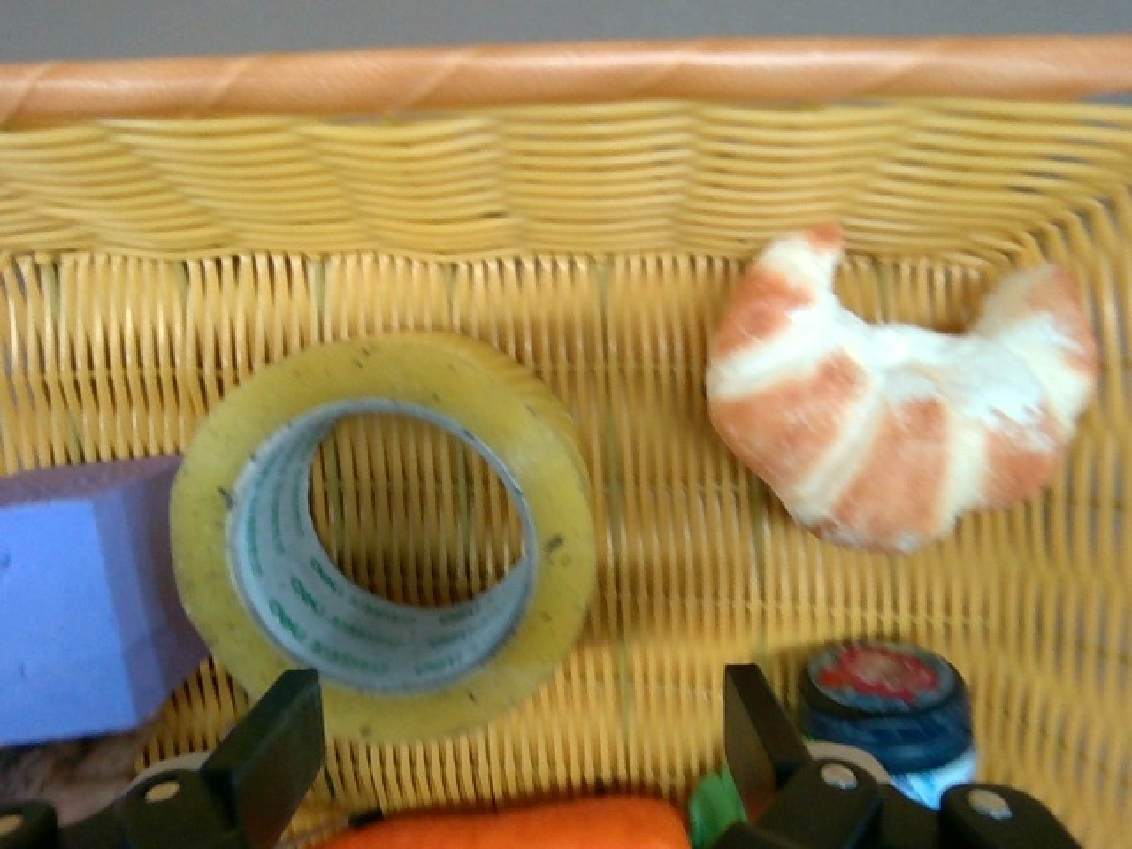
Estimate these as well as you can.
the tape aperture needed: 11.0 centimeters
